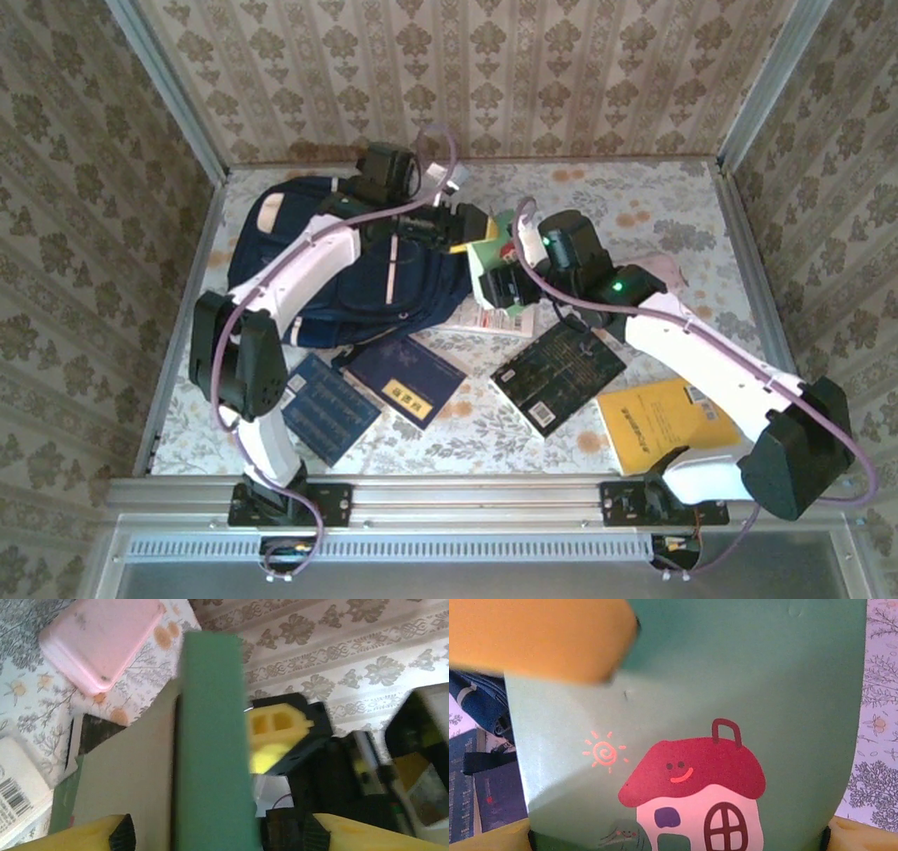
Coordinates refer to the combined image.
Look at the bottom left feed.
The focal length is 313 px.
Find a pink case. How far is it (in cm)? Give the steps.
Position in the image: (103, 622)
Edges: (78, 599), (134, 655)
Size in the image = sqrt((134 - 78)^2 + (655 - 599)^2) = 79 px
Real size ≈ 8.9 cm
Depth = focal length * real size / size in the image = 313 * 8.9 / 79 = 35.3 cm
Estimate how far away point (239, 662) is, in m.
0.09
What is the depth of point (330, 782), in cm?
17.4
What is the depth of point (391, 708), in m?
0.66
